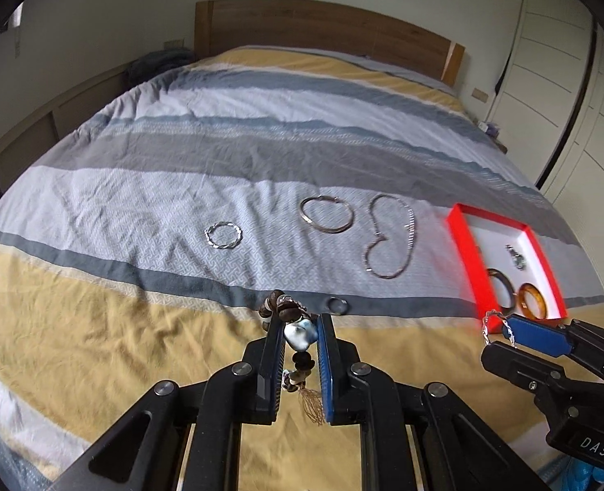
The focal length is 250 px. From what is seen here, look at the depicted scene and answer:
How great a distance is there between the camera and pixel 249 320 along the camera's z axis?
0.218m

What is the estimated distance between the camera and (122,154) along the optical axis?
372 mm

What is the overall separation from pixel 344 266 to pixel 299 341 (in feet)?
0.589

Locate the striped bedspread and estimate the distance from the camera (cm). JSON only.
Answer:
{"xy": [253, 149], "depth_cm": 42.7}

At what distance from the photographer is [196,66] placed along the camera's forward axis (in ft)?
3.278

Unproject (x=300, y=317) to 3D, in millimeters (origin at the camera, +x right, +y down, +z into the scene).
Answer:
(0, 33, 112)

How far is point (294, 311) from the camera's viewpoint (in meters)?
0.112

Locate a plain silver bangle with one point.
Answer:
(327, 215)

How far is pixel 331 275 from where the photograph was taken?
0.860 feet

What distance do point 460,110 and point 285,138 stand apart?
130.8cm

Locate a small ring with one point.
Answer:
(336,305)

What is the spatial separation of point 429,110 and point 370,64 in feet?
1.694

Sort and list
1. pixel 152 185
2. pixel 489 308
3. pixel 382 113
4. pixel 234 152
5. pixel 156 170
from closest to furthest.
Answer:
pixel 489 308 < pixel 152 185 < pixel 156 170 < pixel 234 152 < pixel 382 113

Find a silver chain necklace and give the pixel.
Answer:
(391, 238)

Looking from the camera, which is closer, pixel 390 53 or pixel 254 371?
pixel 254 371

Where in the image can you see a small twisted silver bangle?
(224,235)

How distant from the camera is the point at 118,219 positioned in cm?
26.7

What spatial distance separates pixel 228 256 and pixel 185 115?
1.579ft

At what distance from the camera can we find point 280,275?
0.255 metres

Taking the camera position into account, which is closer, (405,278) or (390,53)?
(405,278)

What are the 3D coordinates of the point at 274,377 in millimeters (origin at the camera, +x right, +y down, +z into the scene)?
(-9, 45, 77)

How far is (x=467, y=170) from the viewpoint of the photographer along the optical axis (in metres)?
0.531
